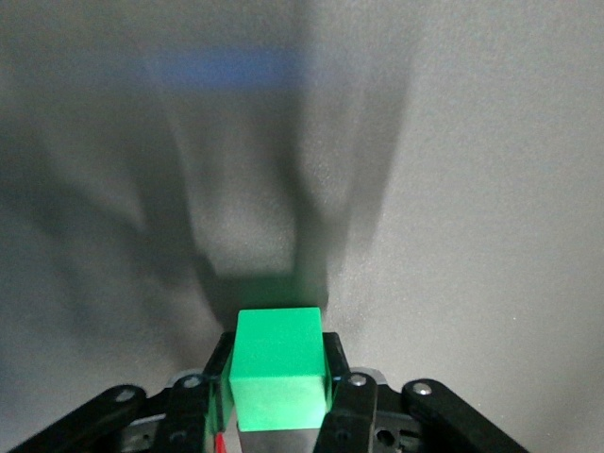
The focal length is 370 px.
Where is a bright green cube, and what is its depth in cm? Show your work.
Position in the image: (277, 370)
Opposite edges: (275, 309), (279, 429)
Size in the image = sqrt((279 - 275)**2 + (429 - 309)**2) = 120 px
True size ~ 4.6 cm
Distance from the camera = focal length * true size / size in the image = 370 * 4.6 / 120 = 14.2 cm
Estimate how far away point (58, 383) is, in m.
0.179
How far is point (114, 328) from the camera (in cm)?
16.2
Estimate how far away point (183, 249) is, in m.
0.142
